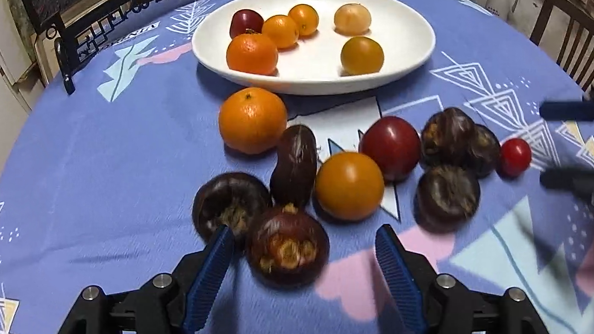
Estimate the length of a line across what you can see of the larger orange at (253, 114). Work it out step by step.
Real size ≈ 4.3 cm
Endpoints: (240, 151), (263, 89)
Apparent size = √((263 - 240)² + (151 - 89)²) = 66 px
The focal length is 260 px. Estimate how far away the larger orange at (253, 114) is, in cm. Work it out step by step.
Depth = focal length × real size / apparent size = 260 × 4.3 / 66 = 16.9 cm
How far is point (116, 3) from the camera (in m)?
0.32
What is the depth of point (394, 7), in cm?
28.0
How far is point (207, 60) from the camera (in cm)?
21.0
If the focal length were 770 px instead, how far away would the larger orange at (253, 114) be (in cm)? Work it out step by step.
Depth = focal length × real size / apparent size = 770 × 4.3 / 66 = 50.2 cm
